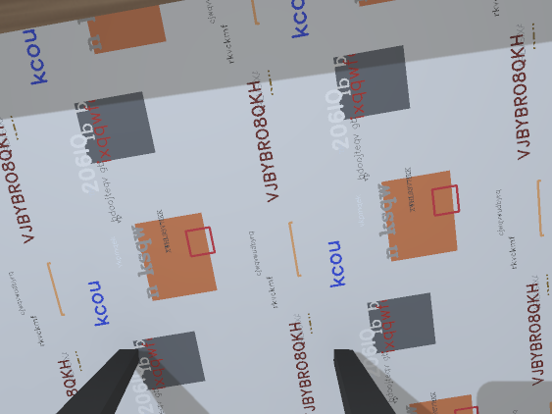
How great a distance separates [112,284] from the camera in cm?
14.0

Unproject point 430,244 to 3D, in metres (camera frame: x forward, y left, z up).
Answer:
(0.140, -0.042, -0.010)

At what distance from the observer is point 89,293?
14.1 cm

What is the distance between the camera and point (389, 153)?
135 millimetres

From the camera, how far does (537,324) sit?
0.146 m

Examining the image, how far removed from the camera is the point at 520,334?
147mm

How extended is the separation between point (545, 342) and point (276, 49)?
11.1cm

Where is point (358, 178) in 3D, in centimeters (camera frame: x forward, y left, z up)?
(13.6, -2.2, 0.8)

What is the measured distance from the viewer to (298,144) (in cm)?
13.3

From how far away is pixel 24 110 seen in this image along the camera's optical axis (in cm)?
13.0

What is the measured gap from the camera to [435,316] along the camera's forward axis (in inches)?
5.70

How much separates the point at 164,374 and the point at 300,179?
0.223 ft

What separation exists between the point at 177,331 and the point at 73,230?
4.0 cm

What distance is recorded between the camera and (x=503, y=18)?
12.8 cm

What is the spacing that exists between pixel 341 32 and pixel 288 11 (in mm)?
14

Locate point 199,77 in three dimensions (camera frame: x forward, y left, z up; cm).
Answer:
(12.9, 1.9, 3.3)
